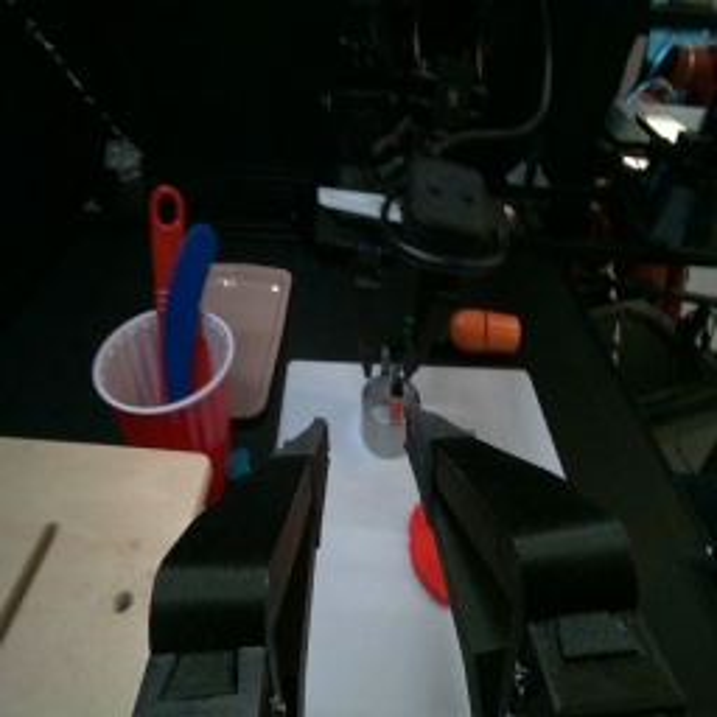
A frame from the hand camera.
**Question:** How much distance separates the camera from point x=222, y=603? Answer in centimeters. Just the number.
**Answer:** 6.9

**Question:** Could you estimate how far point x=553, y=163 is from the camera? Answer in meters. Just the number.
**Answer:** 0.797

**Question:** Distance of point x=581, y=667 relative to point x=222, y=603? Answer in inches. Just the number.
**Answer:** 2.2

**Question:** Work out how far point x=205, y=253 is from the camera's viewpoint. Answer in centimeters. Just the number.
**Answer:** 34.4

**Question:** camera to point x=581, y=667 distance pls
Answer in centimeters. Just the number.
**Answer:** 6.6

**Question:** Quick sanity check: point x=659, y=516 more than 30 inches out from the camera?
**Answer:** no

